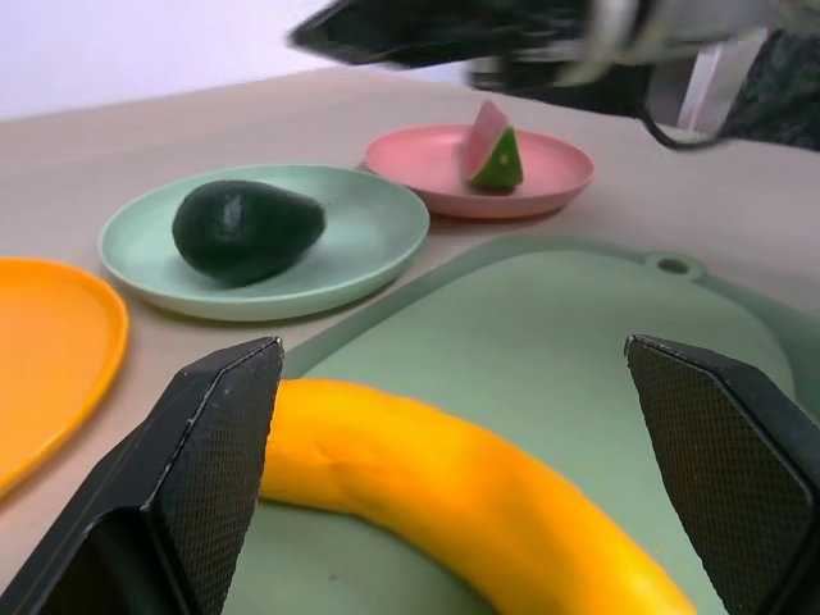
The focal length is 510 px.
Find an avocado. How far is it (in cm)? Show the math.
Pixel: (240, 231)
Endpoints: (177, 212), (304, 251)
Apparent size = sqrt((304 - 177)^2 + (251 - 212)^2) = 133 px
Real size: about 7.0 cm
Distance = focal length * real size / apparent size = 510 * 7.0 / 133 = 26.8 cm
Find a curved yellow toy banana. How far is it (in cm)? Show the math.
Pixel: (354, 449)
Endpoints: (453, 570), (513, 446)
Apparent size = sqrt((513 - 453)^2 + (570 - 446)^2) = 138 px
Real size: about 3.9 cm
Distance = focal length * real size / apparent size = 510 * 3.9 / 138 = 14.4 cm
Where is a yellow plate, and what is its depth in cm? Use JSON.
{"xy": [64, 320], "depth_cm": 24.5}
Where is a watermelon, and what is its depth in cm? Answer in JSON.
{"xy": [491, 159], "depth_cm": 38.0}
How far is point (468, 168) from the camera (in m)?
0.418
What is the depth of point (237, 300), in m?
0.243
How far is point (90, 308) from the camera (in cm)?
24.9
